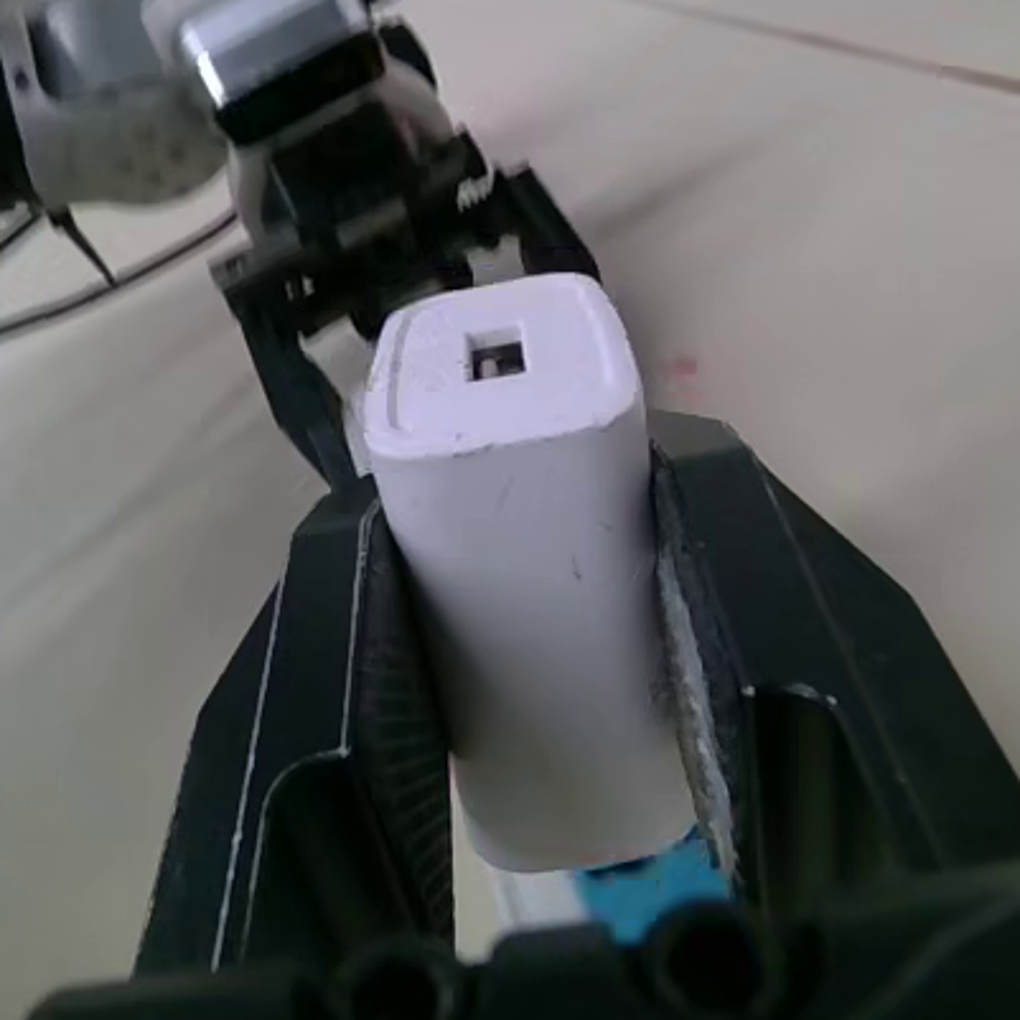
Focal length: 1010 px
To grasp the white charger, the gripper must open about 2cm.
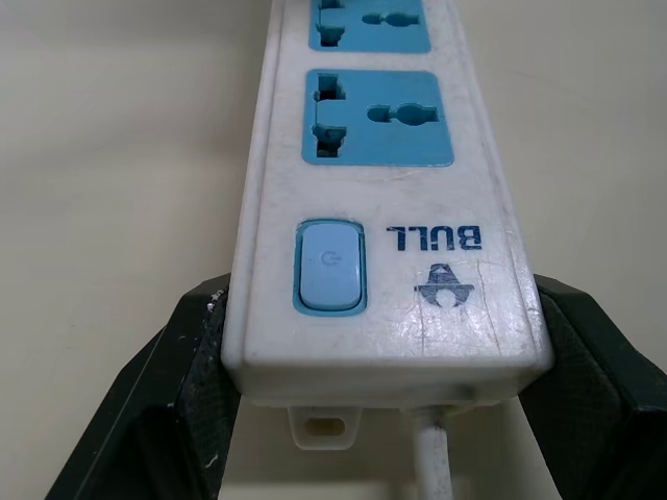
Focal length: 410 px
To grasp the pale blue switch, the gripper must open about 1cm.
